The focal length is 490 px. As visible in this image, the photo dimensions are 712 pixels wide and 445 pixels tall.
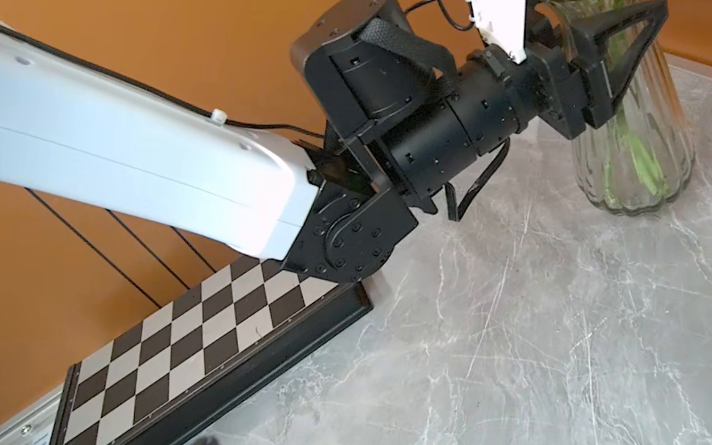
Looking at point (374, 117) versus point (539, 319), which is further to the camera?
point (539, 319)

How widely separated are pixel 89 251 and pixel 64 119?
434mm

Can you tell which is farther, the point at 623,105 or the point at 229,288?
the point at 229,288

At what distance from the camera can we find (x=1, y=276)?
24.82 inches

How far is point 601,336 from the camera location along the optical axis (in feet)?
1.20

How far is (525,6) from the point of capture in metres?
0.28

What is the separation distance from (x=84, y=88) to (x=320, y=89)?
0.339 feet

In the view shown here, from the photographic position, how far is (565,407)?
0.35 meters

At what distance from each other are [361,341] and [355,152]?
249mm

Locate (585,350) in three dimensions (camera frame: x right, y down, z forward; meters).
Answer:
(0.180, 0.095, 0.366)

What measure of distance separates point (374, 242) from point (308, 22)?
0.36m

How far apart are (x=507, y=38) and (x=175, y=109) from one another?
0.19 metres

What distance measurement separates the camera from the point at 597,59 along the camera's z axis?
0.27 meters

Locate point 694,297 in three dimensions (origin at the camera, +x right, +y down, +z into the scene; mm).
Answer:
(263, 56, 344)

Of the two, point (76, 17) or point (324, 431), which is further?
point (76, 17)

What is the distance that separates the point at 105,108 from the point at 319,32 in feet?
0.35

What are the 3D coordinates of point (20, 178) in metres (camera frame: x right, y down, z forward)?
(-0.140, -0.020, 0.252)

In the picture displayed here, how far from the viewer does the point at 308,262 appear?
30.9cm

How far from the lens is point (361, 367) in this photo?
0.48m

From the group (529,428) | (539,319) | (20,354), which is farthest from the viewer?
(20,354)

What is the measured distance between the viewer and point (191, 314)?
601mm

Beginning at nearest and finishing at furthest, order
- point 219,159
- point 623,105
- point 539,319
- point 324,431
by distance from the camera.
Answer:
point 219,159
point 623,105
point 539,319
point 324,431

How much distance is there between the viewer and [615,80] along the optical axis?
0.29 metres
